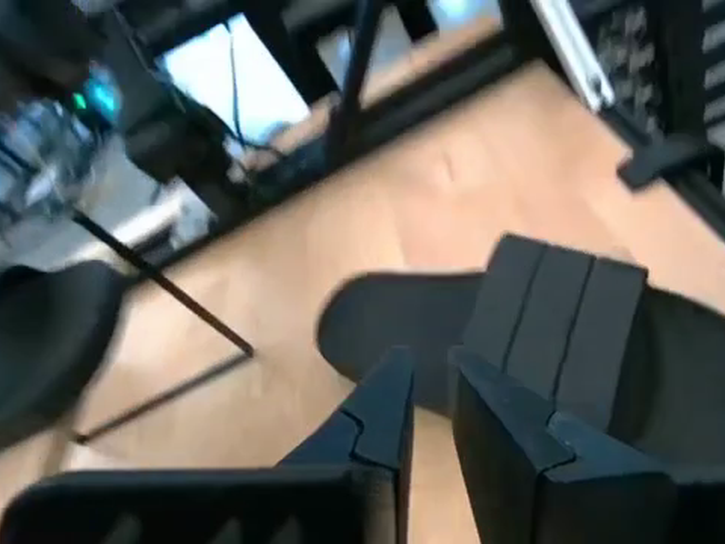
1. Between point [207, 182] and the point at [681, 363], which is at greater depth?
Point [207, 182]
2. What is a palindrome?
A palindrome is a word or phrase that reads the same forwards and backwards, such as "level".
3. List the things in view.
In view are two gripper jaws, a long dark rounded object, a grooved dark block, a light wood-toned surface, black bars, a thin bent rod, a cable and a bright panel.
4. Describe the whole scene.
Two dark gripper jaws reach in from the bottom of a tilted, somewhat blurry view. Beyond them, a long dark object with a rounded end and a grooved block on it lies on a light wood-toned surface. Black frame-like bars, a thin bent rod and a bright panel appear around it.
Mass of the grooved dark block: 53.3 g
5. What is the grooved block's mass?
The grooved dark block has a mass of 53.3 g.
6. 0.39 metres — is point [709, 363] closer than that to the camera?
Yes
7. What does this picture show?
A robot gripper's dark jaws point toward a dark, rounded object with a grooved block on it, over a light wood-toned surface.
